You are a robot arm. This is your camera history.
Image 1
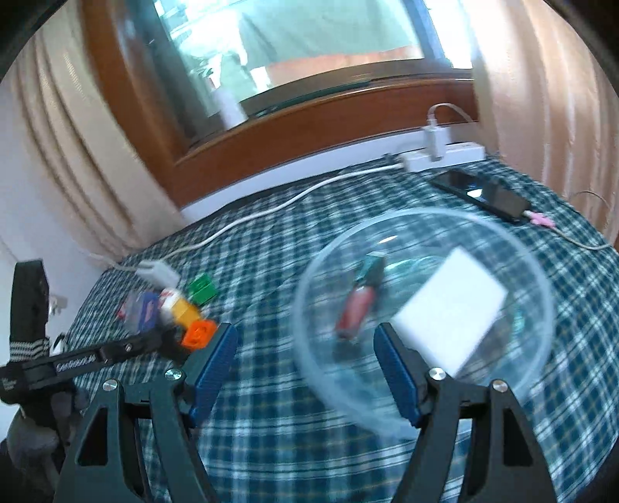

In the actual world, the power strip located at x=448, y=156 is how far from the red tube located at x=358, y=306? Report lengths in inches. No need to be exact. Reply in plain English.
The distance of the power strip located at x=448, y=156 from the red tube located at x=358, y=306 is about 14in.
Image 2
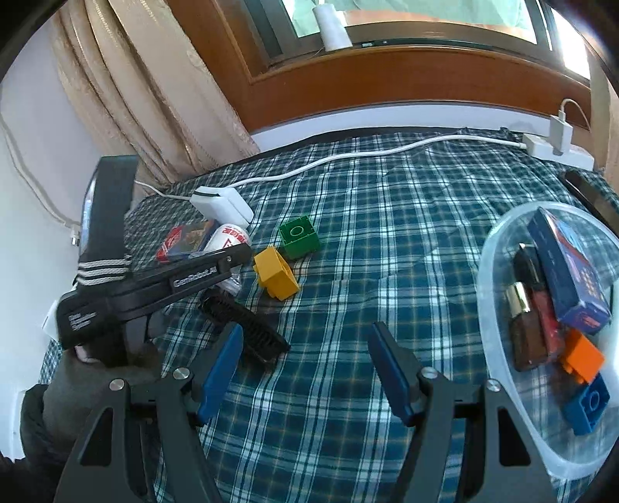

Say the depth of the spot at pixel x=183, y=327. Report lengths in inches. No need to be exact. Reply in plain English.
The picture puts the spot at pixel x=183, y=327 at a depth of 8in.
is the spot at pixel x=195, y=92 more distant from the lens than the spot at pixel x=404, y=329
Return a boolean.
True
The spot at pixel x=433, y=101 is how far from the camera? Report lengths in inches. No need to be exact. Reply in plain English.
Relative to the camera, the spot at pixel x=433, y=101 sits at a depth of 12in.
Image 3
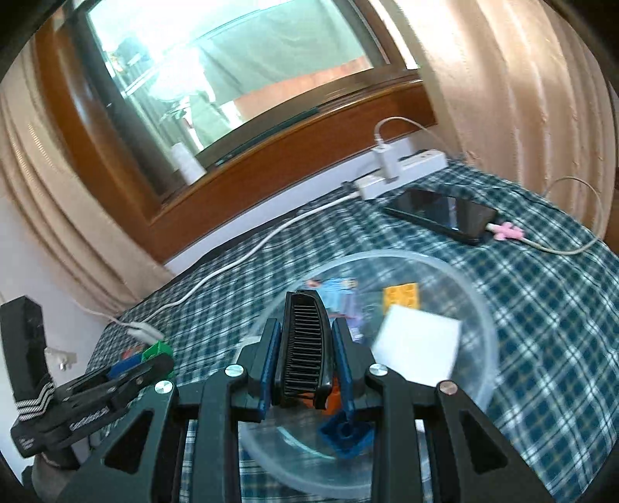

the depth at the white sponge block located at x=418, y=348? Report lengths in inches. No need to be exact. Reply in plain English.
The depth of the white sponge block located at x=418, y=348 is 6in.
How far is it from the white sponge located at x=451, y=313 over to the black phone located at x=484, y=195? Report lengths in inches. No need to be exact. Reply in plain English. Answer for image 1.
The white sponge located at x=451, y=313 and the black phone located at x=484, y=195 are 9in apart.
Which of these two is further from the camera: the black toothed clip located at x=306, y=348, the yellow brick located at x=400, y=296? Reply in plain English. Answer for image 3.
Comparing how far the black toothed clip located at x=306, y=348 and the yellow brick located at x=400, y=296 are from the camera, the farther is the yellow brick.
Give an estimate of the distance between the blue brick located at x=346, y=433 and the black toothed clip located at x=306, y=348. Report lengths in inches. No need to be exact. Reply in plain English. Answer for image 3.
Taking depth into account, the blue brick located at x=346, y=433 and the black toothed clip located at x=306, y=348 are 3in apart.
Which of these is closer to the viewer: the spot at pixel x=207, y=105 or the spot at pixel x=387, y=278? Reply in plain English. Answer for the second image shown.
For the spot at pixel x=207, y=105 versus the spot at pixel x=387, y=278, closer to the camera is the spot at pixel x=387, y=278.
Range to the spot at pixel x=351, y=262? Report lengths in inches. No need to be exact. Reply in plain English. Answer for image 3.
The picture puts the spot at pixel x=351, y=262 at a depth of 10in.
